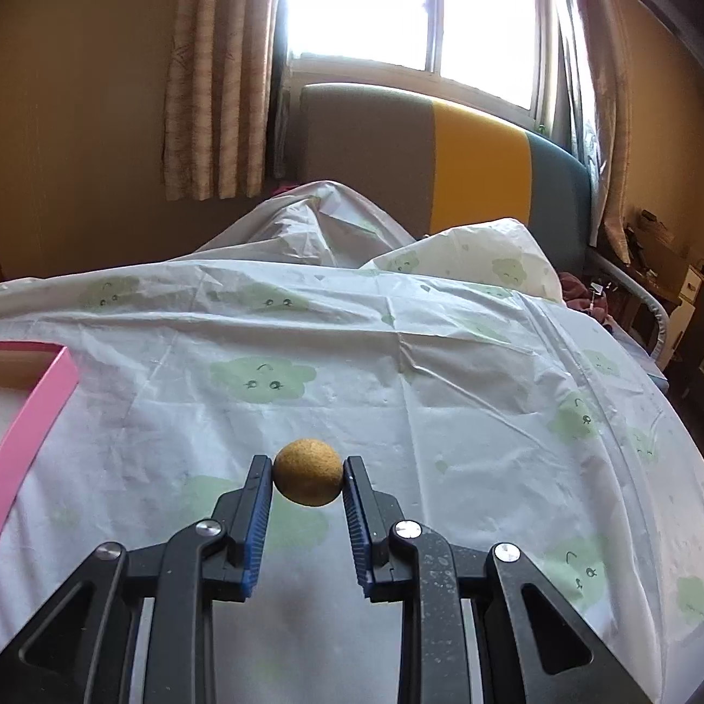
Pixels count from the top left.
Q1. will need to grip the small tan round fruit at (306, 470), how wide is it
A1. Around 2.5 centimeters

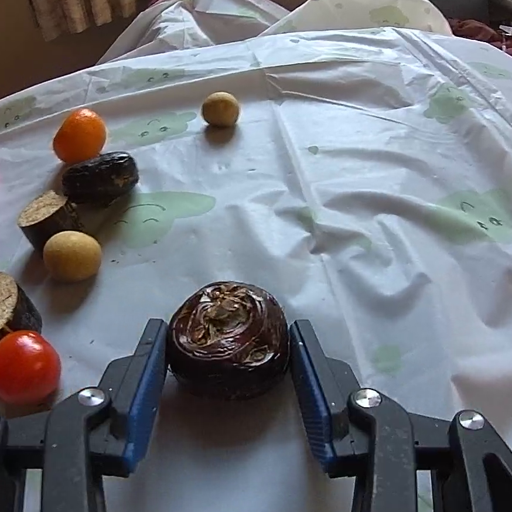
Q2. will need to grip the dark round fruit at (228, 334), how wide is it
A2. Around 3.8 centimeters

